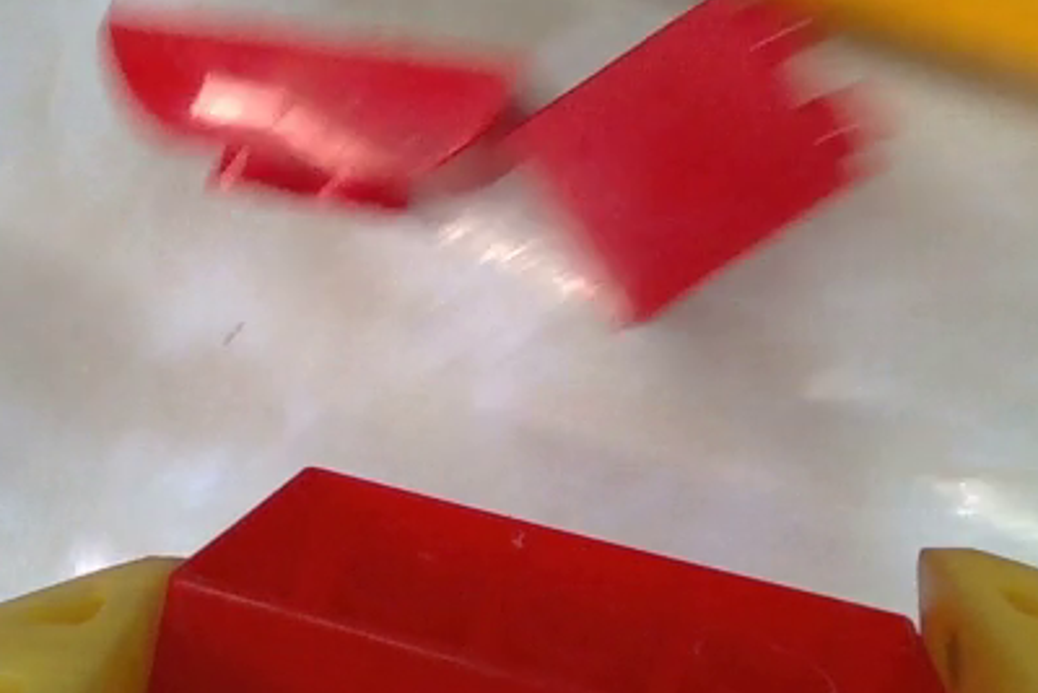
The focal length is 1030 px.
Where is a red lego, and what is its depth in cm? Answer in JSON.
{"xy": [393, 665], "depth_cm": 7.6}
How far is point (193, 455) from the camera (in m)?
0.179
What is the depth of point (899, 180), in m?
0.162
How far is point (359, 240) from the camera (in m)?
0.176
